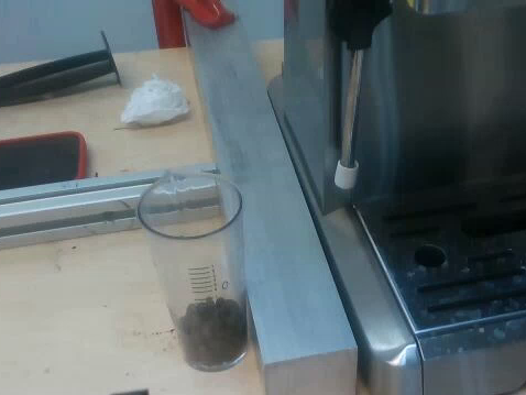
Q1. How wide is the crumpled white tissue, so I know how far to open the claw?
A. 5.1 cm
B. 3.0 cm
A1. A

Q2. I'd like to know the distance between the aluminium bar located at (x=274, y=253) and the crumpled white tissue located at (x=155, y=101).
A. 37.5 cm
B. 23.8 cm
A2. B

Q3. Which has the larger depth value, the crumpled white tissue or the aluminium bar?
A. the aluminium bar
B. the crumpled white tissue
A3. B

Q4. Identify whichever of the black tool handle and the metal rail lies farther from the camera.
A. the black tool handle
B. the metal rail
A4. A

